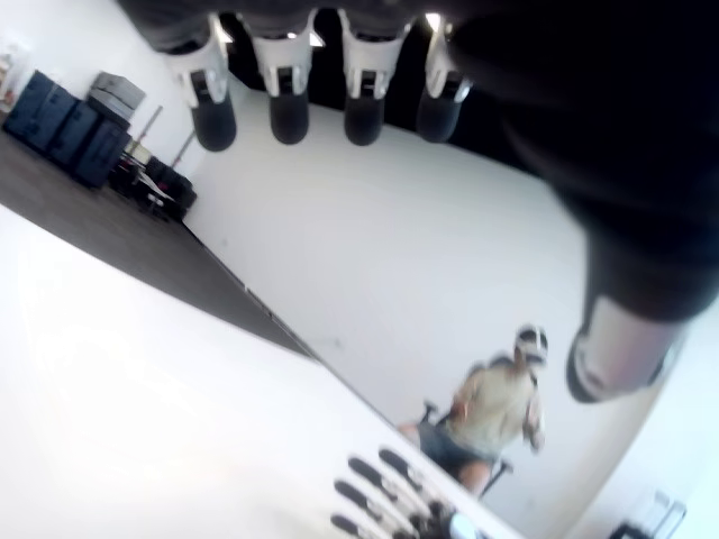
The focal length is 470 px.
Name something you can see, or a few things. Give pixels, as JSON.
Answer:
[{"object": "person", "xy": [492, 411]}]

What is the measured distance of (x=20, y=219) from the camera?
0.473 m

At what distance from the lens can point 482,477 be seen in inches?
92.93

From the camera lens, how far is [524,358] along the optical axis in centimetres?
277.0

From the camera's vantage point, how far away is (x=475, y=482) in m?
2.329

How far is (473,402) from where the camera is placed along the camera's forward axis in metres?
2.705
